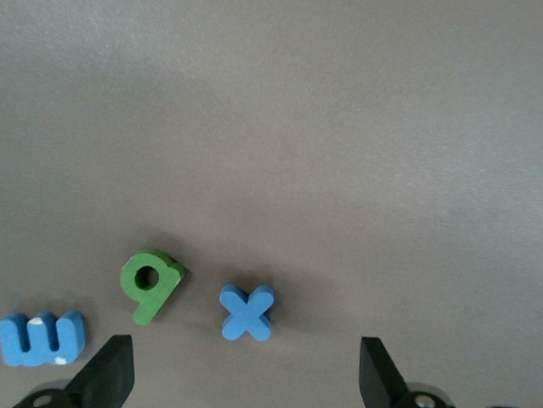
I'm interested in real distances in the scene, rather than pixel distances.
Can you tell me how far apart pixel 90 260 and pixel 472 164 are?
177 millimetres

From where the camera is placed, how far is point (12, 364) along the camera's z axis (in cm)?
17.8

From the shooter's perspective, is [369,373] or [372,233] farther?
[372,233]

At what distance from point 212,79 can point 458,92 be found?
10.4 centimetres

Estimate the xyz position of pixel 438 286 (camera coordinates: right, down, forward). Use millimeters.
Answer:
(77, 38, 177)

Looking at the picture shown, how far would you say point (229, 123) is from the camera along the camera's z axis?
16.5 cm

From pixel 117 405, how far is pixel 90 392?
0.025 meters

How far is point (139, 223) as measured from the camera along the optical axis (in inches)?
6.81

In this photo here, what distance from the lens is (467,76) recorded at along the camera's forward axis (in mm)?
161

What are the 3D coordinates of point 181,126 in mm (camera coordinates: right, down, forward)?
(-39, -33, 166)

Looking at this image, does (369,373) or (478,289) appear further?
(478,289)

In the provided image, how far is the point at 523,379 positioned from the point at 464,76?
0.482 ft

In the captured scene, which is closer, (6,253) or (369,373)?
(369,373)

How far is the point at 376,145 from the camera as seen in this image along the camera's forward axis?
16.6cm

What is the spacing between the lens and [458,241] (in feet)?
0.568

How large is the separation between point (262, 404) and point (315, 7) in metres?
0.183

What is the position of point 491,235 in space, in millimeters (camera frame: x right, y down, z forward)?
(99, 14, 173)

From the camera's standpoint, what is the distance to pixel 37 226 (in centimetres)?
17.4

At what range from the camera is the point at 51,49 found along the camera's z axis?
160 mm

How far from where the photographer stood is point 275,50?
0.160 m
